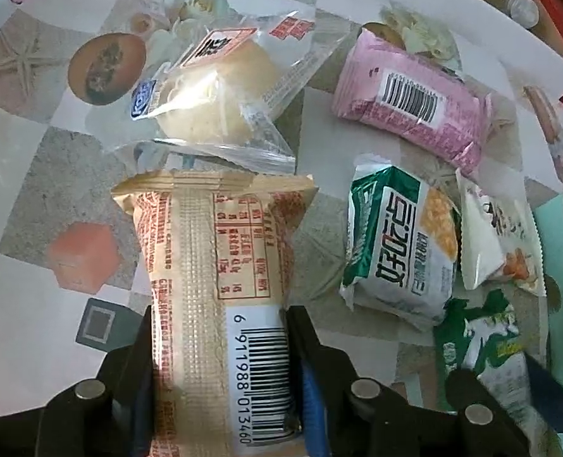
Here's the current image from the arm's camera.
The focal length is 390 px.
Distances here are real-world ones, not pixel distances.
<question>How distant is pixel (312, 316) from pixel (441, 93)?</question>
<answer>Around 14.0 cm.</answer>
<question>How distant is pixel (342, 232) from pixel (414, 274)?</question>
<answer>Around 4.3 cm.</answer>
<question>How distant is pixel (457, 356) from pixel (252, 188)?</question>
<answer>Around 13.6 cm.</answer>
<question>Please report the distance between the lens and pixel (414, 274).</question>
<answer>Approximately 16.2 cm.</answer>
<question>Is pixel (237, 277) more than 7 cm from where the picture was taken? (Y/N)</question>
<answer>Y</answer>
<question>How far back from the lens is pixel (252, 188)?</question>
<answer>I'd say 10.9 cm.</answer>
